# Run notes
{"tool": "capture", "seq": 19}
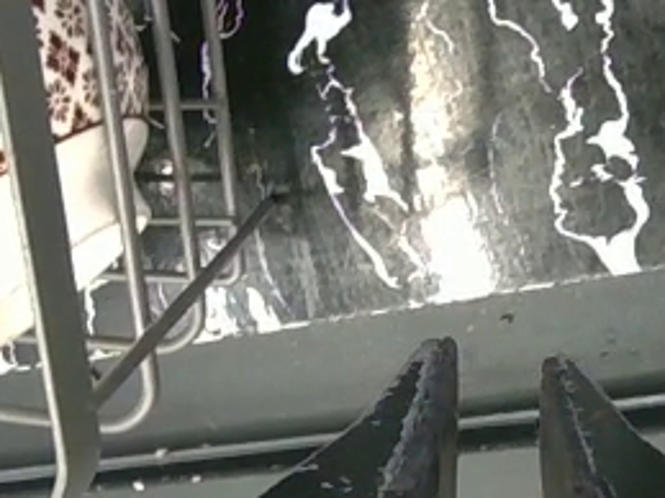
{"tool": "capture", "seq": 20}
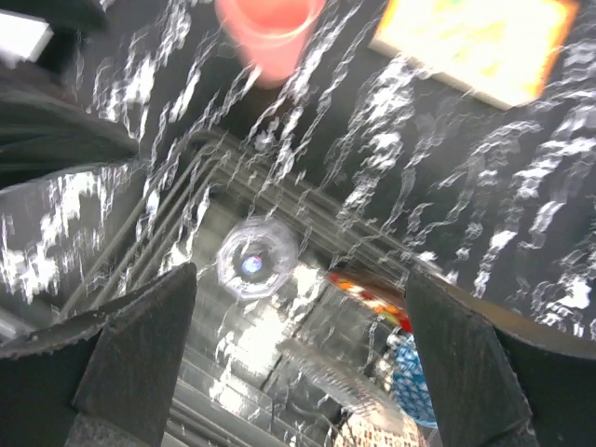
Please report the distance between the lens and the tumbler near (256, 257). 13.3 inches.
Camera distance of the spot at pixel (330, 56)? 18.0 inches.
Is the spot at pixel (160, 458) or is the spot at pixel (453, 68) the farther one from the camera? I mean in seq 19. The spot at pixel (160, 458).
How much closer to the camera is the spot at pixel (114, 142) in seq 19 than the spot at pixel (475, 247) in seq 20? 10.5 inches.
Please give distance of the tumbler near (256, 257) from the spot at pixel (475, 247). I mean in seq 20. 11.5 inches.
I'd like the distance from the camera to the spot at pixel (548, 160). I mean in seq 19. 9.7 inches.
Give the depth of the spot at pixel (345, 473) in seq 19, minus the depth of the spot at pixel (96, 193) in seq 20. -13.4 inches.
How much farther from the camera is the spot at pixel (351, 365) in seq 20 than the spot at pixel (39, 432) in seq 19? 4.2 inches.
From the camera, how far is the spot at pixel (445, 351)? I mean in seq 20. 4.2 inches.
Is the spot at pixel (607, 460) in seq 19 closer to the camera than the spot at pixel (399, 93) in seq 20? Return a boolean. True
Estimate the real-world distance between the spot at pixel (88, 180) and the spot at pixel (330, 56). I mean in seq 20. 13.2 inches.
